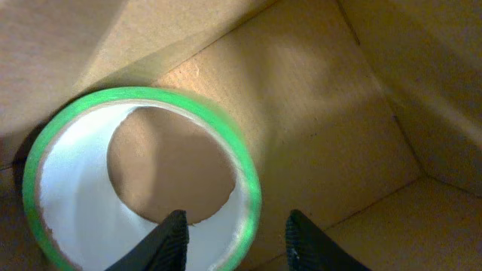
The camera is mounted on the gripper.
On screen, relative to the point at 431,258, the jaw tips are higher.
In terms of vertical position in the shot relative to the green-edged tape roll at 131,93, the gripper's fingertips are further down.
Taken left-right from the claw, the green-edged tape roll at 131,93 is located 4 centimetres to the left.
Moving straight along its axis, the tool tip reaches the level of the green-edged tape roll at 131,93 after 3 centimetres.
